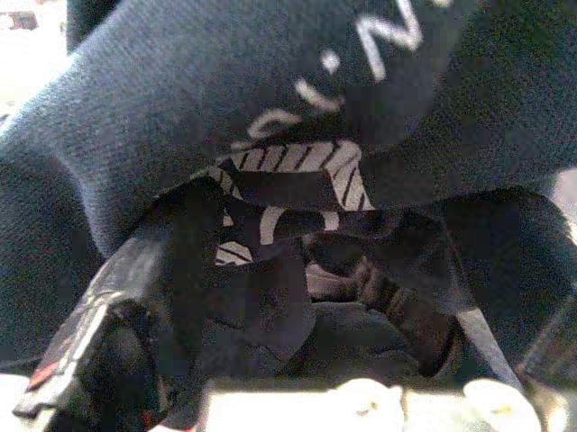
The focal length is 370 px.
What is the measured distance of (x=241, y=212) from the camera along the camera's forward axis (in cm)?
10.7

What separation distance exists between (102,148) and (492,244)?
7.6 cm

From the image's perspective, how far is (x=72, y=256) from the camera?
0.084 m

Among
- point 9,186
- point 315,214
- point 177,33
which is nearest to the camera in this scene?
point 177,33

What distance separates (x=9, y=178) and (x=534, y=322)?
0.333 feet

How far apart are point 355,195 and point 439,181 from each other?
2.0cm

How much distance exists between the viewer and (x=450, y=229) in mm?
89

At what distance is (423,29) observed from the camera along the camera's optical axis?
55 millimetres

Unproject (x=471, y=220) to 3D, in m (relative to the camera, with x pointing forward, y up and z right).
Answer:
(0.081, -0.002, 0.041)

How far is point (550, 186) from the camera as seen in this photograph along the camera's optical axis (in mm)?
74

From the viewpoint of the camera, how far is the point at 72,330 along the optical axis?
0.052 metres

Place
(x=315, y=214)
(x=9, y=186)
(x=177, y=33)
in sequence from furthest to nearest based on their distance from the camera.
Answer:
(x=315, y=214), (x=9, y=186), (x=177, y=33)

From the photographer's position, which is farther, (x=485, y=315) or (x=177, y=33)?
(x=485, y=315)

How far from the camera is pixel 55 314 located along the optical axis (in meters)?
0.086

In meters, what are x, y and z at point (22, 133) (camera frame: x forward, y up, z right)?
(0.068, 0.015, -0.050)

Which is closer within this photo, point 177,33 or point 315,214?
point 177,33

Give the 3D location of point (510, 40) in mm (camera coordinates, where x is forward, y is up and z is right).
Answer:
(57, 27, 35)

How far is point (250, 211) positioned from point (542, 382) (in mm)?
76

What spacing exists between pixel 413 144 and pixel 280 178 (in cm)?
3.4

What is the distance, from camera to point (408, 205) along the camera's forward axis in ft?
0.257

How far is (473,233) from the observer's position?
0.262 feet

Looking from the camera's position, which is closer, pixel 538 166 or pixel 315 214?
pixel 538 166

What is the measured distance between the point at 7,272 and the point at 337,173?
0.075 meters
